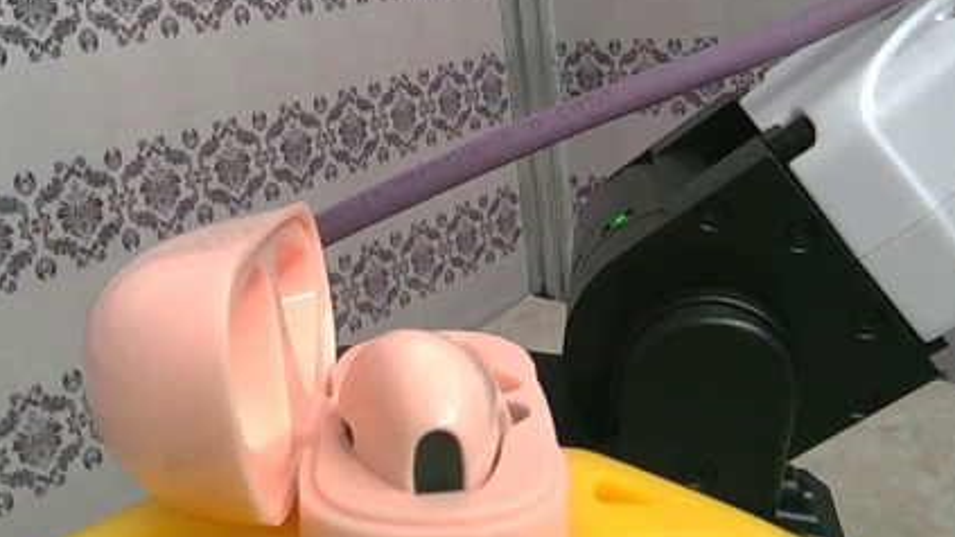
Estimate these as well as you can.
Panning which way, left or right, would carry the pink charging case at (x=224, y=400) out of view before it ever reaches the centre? Right
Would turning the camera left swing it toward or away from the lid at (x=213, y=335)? Toward
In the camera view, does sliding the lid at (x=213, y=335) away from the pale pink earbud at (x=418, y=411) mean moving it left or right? Left
